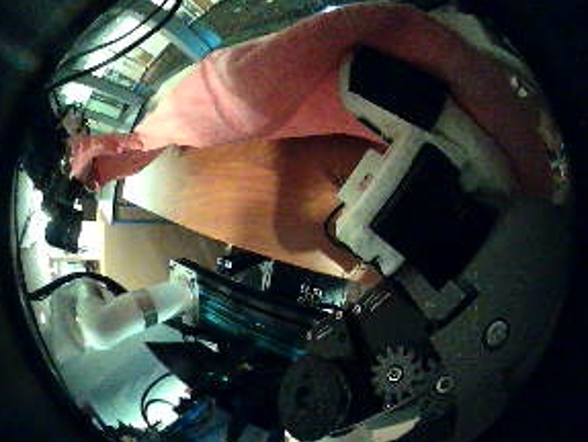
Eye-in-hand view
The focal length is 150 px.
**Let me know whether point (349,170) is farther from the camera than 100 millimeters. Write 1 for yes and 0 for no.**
1

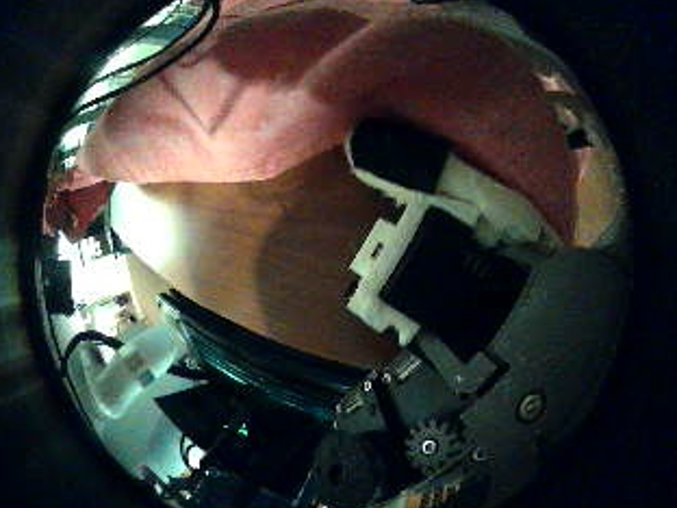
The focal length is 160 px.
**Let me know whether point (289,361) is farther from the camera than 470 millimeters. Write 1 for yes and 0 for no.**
0

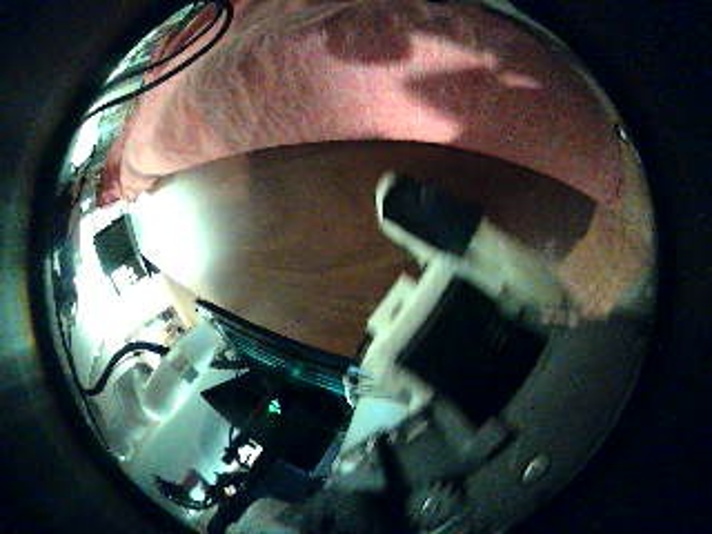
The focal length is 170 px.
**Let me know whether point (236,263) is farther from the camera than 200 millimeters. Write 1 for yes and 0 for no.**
0

